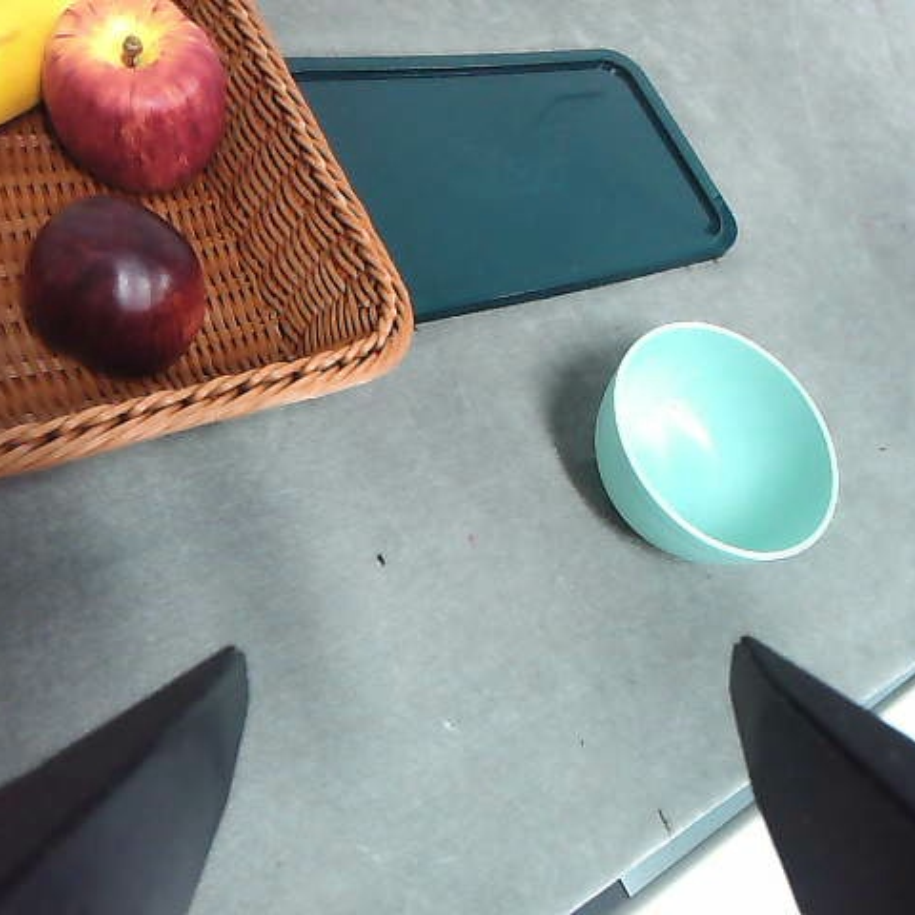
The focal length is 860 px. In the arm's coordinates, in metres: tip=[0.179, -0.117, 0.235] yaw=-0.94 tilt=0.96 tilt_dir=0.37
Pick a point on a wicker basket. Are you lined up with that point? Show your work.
Wicker basket: at (317, 325)
Where the gripper would land if it went straight down: (279, 863)
Error right in the image ≈ -0.014 m (as if seen from straight overhead; perspective puts the point's pixel right of the landing spot)
Error up in the image ≈ 0.202 m
Image right, in the arm's axes = (cos(yaw), sin(yaw)) = (cos(-0.94), sin(-0.94)) = (0.590, -0.808)
Image up, in the arm's axes = (-sin(yaw), cos(yaw)) = (0.808, 0.590)
Move = error right × image right + error up × image up = -0.014 × (0.590, -0.808) + 0.202 × (0.808, 0.590) = (0.155, 0.130) m
Goal = tip + move = (0.179, -0.117) + (0.155, 0.130) = (0.334, 0.013) m
Distance to move = √(0.155² + 0.130²) = 0.202 m
Lined up (within 0.02 m)? 0.202 ≥ 0.02, so no
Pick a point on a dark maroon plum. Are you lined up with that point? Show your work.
Dark maroon plum: at (113, 284)
Where the gripper would land if it went straight down: (279, 863)
Error right in the image ≈ -0.088 m
Error up in the image ≈ 0.168 m
Image right, in the arm's axes = (cos(yaw), sin(yaw)) = (cos(-0.94), sin(-0.94)) = (0.590, -0.808)
Image up, in the arm's axes = (-sin(yaw), cos(yaw)) = (0.808, 0.590)
Move = error right × image right + error up × image up = -0.088 × (0.590, -0.808) + 0.168 × (0.808, 0.590) = (0.084, 0.170) m
Goal = tip + move = (0.179, -0.117) + (0.084, 0.170) = (0.263, 0.053) m
Distance to move = √(0.084² + 0.170²) = 0.190 m
Lined up (within 0.02 m)? 0.190 ≥ 0.02, so no
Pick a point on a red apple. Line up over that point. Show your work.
Red apple: at (132, 90)
Where the gripper would land if it went straight down: (279, 863)
Error right in the image ≈ -0.097 m
Error up in the image ≈ 0.250 m
Image right, in the arm's axes = (cos(yaw), sin(yaw)) = (cos(-0.94), sin(-0.94)) = (0.590, -0.808)
Image up, in the arm's axes = (-sin(yaw), cos(yaw)) = (0.808, 0.590)
Move = error right × image right + error up × image up = -0.097 × (0.590, -0.808) + 0.250 × (0.808, 0.590) = (0.145, 0.226) m
Goal = tip + move = (0.179, -0.117) + (0.145, 0.226) = (0.324, 0.109) m
Distance to move = √(0.145² + 0.226²) = 0.269 m
Already lined up (within 0.02 m)? 0.269 ≥ 0.02, so no
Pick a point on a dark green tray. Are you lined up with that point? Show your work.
Dark green tray: at (508, 176)
Where the gripper would land if it went straight down: (279, 863)
Error right in the image ≈ 0.081 m
Error up in the image ≈ 0.353 m
Image right, in the arm's axes = (cos(yaw), sin(yaw)) = (cos(-0.94), sin(-0.94)) = (0.590, -0.808)
Image up, in the arm's axes = (-sin(yaw), cos(yaw)) = (0.808, 0.590)
Move = error right × image right + error up × image up = 0.081 × (0.590, -0.808) + 0.353 × (0.808, 0.590) = (0.333, 0.143) m
Goal = tip + move = (0.179, -0.117) + (0.333, 0.143) = (0.512, 0.026) m
Distance to move = √(0.333² + 0.143²) = 0.362 m
Lined up (within 0.02 m)? 0.362 ≥ 0.02, so no
